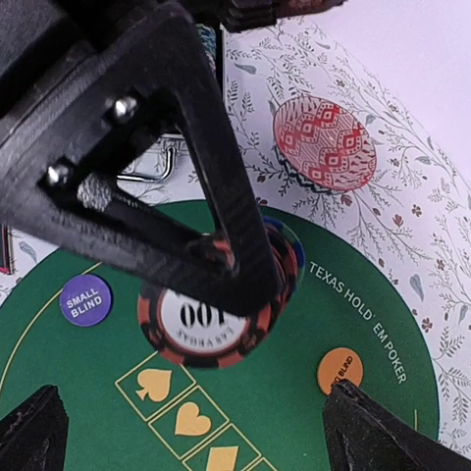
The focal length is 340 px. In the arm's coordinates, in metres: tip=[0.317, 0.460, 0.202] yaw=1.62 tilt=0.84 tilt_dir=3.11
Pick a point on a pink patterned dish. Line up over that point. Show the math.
Pink patterned dish: at (324, 142)
Going straight down, the gripper lands at: (175, 381)
Gap right in the picture: about 0.170 m
Gap up in the picture: about 0.244 m
Picture right, in the arm's axes = (cos(yaw), sin(yaw)) = (cos(1.62), sin(1.62)) = (-0.049, 0.999)
Picture up, in the arm's axes = (-sin(yaw), cos(yaw)) = (-0.999, -0.049)
Move = gap right * picture right + gap up * picture up = 0.170 * (-0.049, 0.999) + 0.244 * (-0.999, -0.049) = (-0.252, 0.158) m
Goal = tip + move = (0.317, 0.460) + (-0.252, 0.158) = (0.065, 0.618) m
Length of the move = sqrt((-0.252)^2 + 0.158^2) = 0.297 m
Already lined up (within 0.02 m)? 0.297 >= 0.02, so no
